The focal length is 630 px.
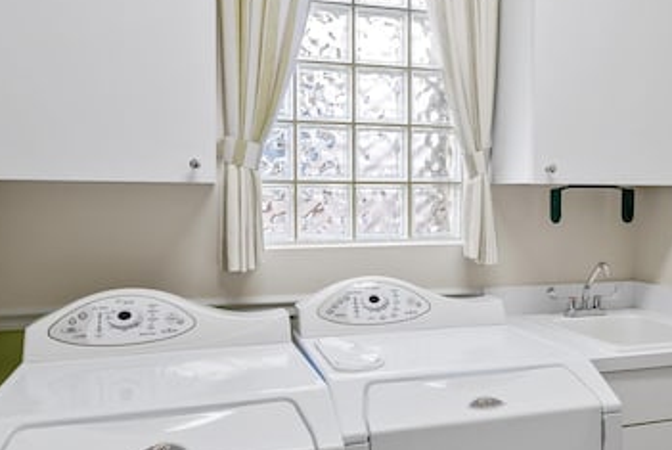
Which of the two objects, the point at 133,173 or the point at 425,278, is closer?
the point at 133,173

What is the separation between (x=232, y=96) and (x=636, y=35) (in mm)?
1381

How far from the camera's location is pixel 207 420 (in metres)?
1.34

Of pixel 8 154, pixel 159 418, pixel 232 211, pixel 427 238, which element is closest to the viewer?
pixel 159 418

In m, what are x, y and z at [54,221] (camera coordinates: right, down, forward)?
(-0.86, -0.02, 2.01)

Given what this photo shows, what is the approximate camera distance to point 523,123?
81.0 inches

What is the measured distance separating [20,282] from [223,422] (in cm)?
101

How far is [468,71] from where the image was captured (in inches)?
86.6

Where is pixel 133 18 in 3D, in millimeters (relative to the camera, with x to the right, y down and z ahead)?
(-531, -549, 1693)

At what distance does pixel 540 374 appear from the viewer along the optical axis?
5.15 feet

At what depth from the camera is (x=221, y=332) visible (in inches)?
72.3

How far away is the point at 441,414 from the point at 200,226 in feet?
3.46

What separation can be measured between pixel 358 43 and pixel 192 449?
154 cm

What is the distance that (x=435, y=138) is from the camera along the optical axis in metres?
2.38

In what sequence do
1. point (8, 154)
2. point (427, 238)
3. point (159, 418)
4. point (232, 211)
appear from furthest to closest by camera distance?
1. point (427, 238)
2. point (232, 211)
3. point (8, 154)
4. point (159, 418)

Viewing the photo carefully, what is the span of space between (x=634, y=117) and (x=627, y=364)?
861 millimetres

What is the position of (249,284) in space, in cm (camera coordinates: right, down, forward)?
(-28, 19, 214)

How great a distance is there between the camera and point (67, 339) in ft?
5.73

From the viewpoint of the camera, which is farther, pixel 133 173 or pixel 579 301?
pixel 579 301

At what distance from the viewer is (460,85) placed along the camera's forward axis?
220 cm

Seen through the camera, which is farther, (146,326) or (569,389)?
(146,326)

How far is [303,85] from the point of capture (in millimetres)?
2236

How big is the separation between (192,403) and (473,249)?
1162 millimetres
